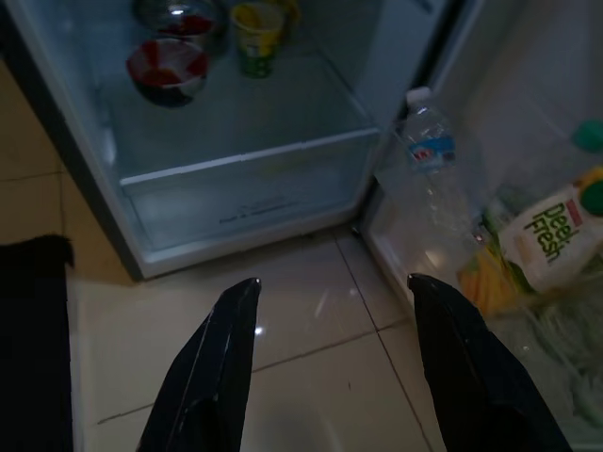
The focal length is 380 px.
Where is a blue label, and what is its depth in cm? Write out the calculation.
Location: (434, 153)
Edge pixels: (411, 158), (454, 149)
Span in pixels = √((454 - 411)² + (158 - 149)²) = 44 px
True span ≈ 4.8 cm
Depth = focal length × true span / span in pixels = 380 × 4.8 / 44 = 41.5 cm
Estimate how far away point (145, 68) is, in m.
0.55
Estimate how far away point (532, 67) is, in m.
0.39
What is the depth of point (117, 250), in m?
0.57
